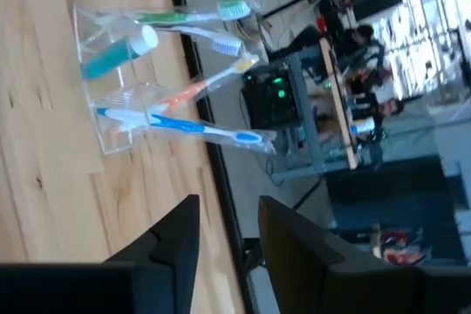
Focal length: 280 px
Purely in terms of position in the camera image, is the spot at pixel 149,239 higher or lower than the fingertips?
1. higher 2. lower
2.
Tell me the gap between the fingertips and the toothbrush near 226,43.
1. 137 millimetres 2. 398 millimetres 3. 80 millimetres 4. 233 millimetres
4.
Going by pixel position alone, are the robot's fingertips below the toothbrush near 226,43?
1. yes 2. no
1.
